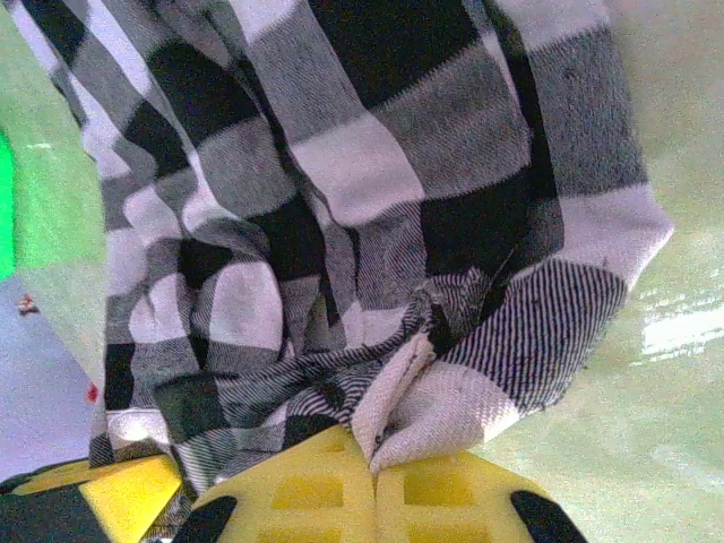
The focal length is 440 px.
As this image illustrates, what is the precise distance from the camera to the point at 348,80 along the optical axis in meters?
0.137

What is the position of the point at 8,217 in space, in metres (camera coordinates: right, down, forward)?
(-0.383, -0.059, 0.468)

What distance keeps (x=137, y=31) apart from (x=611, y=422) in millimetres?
231

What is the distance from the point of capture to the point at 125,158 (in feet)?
0.761

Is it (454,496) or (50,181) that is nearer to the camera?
(454,496)

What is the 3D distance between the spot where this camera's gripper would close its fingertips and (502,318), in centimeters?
4.1

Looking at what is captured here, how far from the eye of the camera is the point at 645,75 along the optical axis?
107 mm

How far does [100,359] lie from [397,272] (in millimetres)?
538

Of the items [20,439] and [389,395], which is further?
[20,439]

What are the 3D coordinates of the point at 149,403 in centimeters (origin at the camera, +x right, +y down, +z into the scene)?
(-9.9, 6.0, 20.0)

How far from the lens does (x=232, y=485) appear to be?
6.6 cm

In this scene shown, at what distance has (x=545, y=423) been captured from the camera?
17.4cm

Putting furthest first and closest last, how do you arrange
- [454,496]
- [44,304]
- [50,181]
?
[44,304], [50,181], [454,496]

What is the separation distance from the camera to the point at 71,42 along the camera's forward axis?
0.205m

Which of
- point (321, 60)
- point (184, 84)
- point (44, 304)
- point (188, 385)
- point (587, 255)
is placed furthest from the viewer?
point (44, 304)

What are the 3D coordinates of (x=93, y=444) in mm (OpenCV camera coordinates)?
(-137, 86, 219)

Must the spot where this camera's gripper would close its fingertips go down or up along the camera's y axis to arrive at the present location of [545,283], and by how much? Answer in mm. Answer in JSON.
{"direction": "up", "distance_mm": 34}

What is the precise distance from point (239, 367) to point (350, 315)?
0.056 meters

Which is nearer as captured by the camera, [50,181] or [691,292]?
[691,292]

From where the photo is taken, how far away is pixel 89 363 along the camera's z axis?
59.1 centimetres

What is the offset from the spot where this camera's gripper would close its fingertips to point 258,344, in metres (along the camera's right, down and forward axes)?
(-0.047, -0.006, 0.094)

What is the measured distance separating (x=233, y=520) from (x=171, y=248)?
0.188 meters

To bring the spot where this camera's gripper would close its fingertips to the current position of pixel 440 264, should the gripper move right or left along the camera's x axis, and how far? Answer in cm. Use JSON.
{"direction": "right", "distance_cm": 2.2}

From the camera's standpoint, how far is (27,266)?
1.822 ft

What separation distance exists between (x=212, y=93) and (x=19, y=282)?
0.637 meters

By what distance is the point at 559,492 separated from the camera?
187mm

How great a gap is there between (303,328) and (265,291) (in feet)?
0.075
